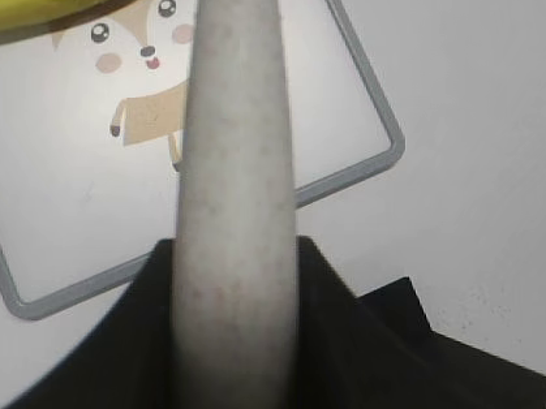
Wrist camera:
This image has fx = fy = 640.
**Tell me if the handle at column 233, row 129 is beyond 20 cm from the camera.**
No.

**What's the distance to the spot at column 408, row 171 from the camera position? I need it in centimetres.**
About 35.6 cm.

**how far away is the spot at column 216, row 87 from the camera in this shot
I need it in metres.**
About 0.093 m.

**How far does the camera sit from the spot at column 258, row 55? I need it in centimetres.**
About 9.5 cm.

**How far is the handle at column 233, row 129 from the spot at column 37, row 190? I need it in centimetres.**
About 26.6 cm.

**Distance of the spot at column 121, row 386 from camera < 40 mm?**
No.

